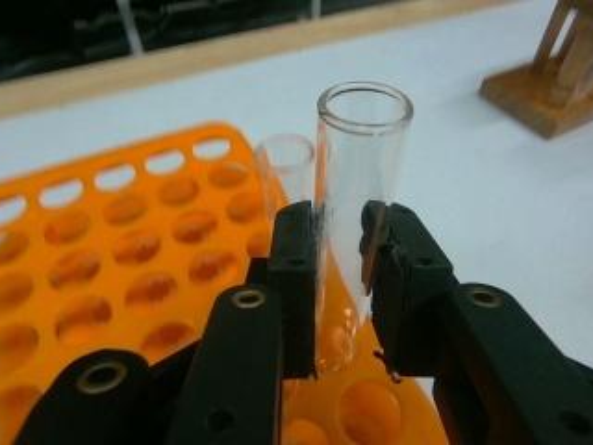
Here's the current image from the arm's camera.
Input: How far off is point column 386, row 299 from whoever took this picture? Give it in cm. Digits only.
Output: 8.3
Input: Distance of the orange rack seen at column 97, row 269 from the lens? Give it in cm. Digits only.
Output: 14.8
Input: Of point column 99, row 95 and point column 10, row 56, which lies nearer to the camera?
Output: point column 99, row 95
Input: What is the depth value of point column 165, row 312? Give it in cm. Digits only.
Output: 13.3
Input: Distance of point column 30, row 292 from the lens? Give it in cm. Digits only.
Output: 14.2
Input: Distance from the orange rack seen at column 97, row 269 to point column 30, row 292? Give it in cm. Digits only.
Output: 2.3
